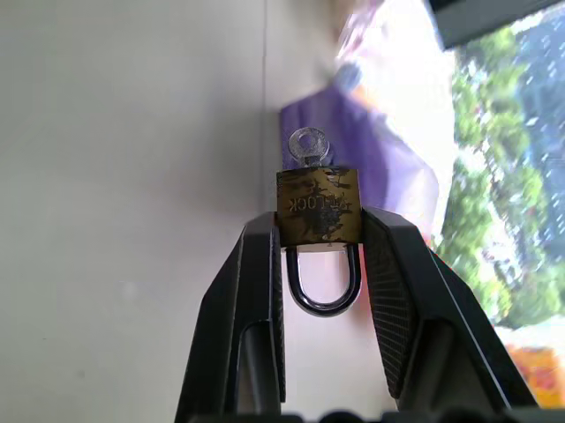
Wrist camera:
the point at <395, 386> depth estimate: 69 mm
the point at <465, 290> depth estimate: 64 mm
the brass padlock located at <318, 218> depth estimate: 95 mm
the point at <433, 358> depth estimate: 62 mm
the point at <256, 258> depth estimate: 76 mm
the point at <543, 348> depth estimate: 291 mm
